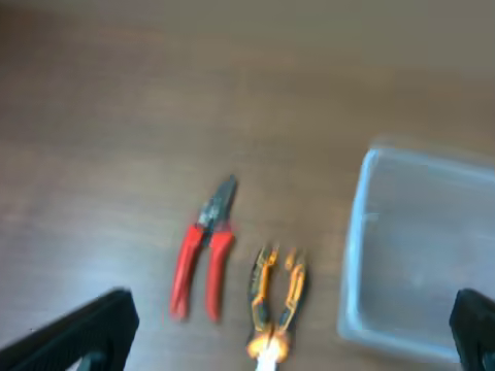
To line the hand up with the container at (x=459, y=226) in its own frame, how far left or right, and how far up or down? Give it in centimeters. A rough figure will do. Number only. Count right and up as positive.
20, -15
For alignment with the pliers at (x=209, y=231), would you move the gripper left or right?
left
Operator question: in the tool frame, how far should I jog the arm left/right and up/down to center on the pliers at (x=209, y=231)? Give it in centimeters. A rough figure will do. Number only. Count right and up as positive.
-9, -13
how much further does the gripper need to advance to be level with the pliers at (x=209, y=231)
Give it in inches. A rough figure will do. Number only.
9
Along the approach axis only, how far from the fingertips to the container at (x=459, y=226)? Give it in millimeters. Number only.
278
